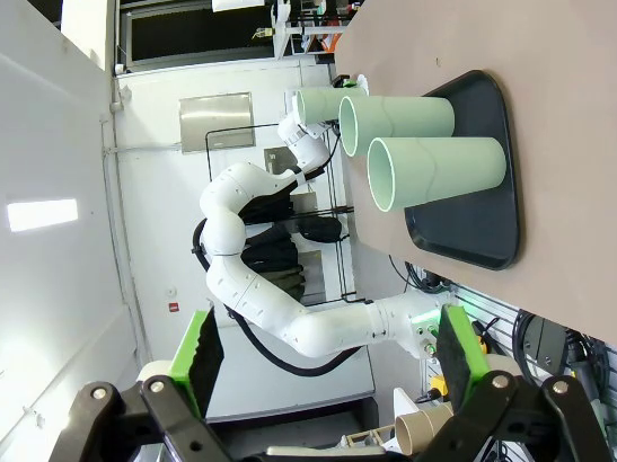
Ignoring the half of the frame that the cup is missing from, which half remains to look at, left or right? Right
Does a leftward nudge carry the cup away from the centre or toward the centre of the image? Toward the centre
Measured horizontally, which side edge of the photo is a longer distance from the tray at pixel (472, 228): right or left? Left
